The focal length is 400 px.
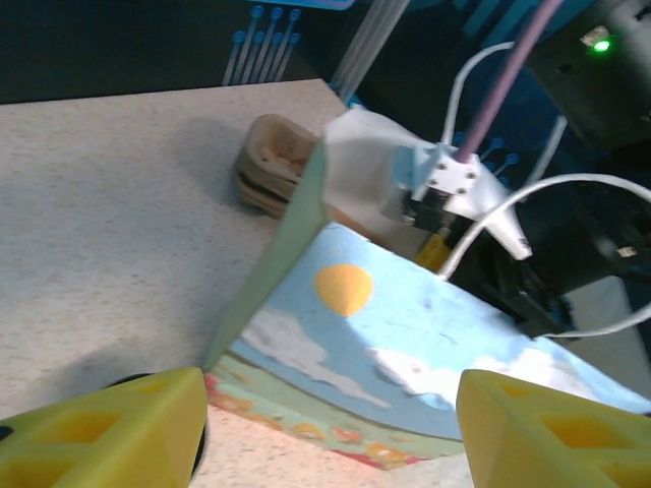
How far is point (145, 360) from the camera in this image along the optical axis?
1.170ft

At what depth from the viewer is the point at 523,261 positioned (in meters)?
0.21

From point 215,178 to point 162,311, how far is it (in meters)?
0.20

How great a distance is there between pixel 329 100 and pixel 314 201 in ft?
2.01

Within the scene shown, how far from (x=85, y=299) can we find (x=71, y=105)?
0.869ft

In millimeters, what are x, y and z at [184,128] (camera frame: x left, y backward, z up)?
(193, -541, 158)

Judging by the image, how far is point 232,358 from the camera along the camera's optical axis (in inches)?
10.80

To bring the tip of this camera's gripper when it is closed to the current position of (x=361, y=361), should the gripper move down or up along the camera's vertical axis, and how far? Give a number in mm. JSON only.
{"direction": "down", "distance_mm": 33}

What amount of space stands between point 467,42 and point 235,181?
1.521 ft

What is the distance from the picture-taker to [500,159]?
669mm

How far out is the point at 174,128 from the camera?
1.747 feet

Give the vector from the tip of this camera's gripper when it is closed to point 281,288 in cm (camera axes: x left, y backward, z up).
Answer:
(2.4, -11.5, 1.1)

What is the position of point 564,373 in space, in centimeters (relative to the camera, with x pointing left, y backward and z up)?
(-13.2, -21.6, -7.2)

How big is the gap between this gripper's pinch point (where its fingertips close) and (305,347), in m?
0.15

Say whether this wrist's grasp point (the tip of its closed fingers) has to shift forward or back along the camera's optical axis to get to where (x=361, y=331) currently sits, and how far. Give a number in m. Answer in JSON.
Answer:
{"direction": "forward", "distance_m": 0.116}

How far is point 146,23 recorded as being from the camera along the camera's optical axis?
47.0cm

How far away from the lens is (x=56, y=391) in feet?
1.03

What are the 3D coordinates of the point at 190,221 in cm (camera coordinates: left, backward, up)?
(15.7, -46.2, 2.6)

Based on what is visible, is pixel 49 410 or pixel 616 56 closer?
pixel 49 410

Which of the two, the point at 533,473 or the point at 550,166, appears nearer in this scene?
the point at 533,473

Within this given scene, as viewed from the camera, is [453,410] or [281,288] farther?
[453,410]

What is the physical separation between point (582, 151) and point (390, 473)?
521 mm

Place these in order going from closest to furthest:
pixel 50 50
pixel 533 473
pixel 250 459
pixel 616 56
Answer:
1. pixel 533 473
2. pixel 616 56
3. pixel 250 459
4. pixel 50 50

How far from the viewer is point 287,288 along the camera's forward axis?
0.21m

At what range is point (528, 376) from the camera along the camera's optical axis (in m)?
0.22

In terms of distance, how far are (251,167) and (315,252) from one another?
0.898ft

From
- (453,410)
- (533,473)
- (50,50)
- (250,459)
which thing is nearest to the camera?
(533,473)
